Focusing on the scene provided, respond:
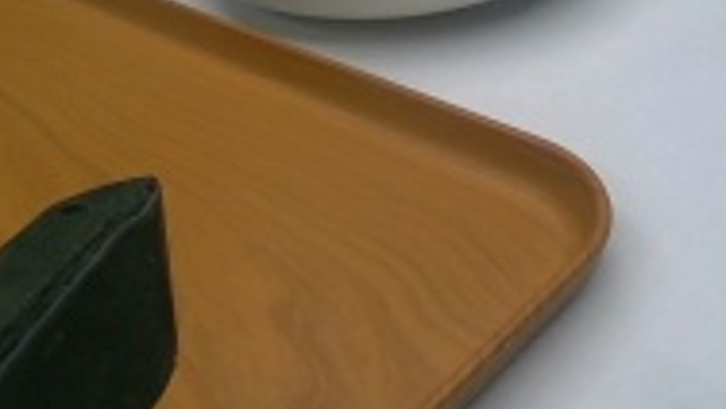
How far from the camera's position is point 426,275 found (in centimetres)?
19.6

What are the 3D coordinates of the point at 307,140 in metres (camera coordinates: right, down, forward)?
(-0.016, -0.019, 0.247)

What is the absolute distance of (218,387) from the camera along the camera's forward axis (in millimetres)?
174

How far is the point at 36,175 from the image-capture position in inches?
9.53

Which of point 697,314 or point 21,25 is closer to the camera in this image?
point 697,314

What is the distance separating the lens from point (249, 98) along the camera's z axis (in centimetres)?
26.9

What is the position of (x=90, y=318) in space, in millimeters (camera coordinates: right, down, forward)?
(-24, 10, 77)

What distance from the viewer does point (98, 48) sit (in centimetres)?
30.5

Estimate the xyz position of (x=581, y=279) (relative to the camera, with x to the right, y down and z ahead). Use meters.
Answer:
(0.048, 0.016, 0.180)

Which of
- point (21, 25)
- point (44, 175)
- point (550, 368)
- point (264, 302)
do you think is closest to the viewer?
point (550, 368)

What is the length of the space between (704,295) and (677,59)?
0.12m

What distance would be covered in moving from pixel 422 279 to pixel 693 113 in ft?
0.36

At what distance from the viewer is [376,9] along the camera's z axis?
288 mm

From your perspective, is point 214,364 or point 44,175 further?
point 44,175

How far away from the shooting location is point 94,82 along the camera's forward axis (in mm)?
284

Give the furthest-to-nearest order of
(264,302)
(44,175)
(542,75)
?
(542,75), (44,175), (264,302)

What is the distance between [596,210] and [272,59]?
127mm

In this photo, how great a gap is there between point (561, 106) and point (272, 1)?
0.11 metres

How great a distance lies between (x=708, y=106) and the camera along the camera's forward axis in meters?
0.25

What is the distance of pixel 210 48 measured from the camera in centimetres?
29.5

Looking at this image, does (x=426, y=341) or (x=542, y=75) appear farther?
(x=542, y=75)

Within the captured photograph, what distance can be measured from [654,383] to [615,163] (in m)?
0.08

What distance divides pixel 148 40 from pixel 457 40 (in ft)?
0.37
